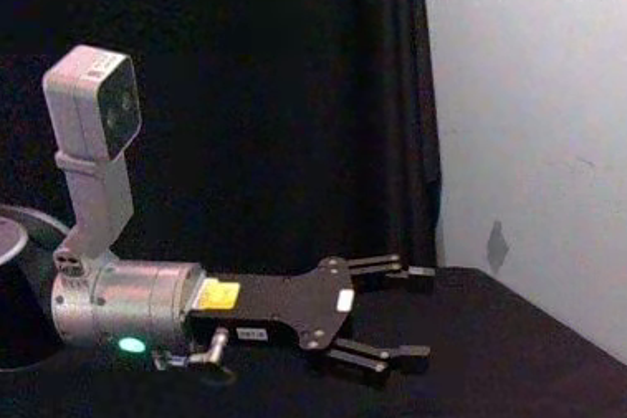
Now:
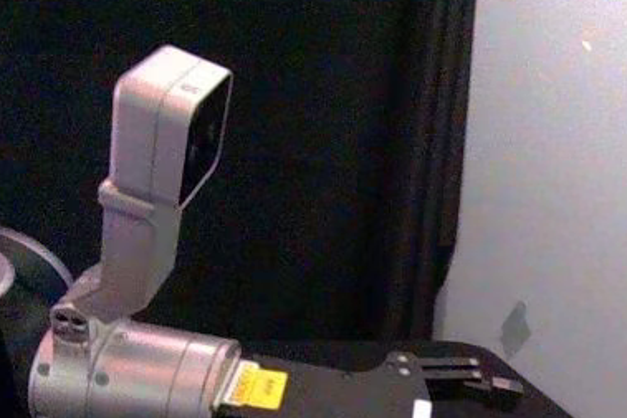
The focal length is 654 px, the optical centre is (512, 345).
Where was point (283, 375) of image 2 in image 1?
[237, 284]
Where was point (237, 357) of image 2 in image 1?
[202, 276]
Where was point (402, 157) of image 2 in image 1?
[377, 104]
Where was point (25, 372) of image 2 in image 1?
[48, 304]
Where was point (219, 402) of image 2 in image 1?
[188, 308]
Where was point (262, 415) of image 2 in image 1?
[221, 314]
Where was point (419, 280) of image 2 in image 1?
[413, 215]
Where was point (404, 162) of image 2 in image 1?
[379, 108]
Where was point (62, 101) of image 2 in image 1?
hidden
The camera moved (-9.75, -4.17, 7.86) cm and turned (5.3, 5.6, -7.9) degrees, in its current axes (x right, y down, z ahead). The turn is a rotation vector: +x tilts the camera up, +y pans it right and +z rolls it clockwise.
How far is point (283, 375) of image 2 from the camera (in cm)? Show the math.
Same point in image 1: (237, 284)
Lens distortion: small
With the camera's turn undone = (237, 284) rotated by (-5.3, -5.6, 7.9) degrees = (168, 300)
Parallax in x = 168 − 283 = -115 px
Pixels from centre = 168 − 512 = -344 px
Depth = (focal length × move right − pixels from centre × move ahead) / parallax = (654 × (-9.75) − (-344) × 7.86) / (-115) = (-6376.5 − (-2703.84)) / (-115) = -3672.66 / (-115) = 31.9 cm
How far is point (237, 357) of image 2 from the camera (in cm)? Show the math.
Same point in image 1: (202, 276)
Lens distortion: small
With the camera's turn undone = (202, 276) rotated by (-5.3, -5.6, 7.9) degrees = (132, 286)
Parallax in x = 132 − 237 = -105 px
Pixels from centre = 132 − 512 = -380 px
Depth = (focal length × move right − pixels from centre × move ahead) / parallax = (654 × (-9.75) − (-380) × 7.86) / (-105) = (-6376.5 − (-2986.8)) / (-105) = -3389.7 / (-105) = 32.3 cm
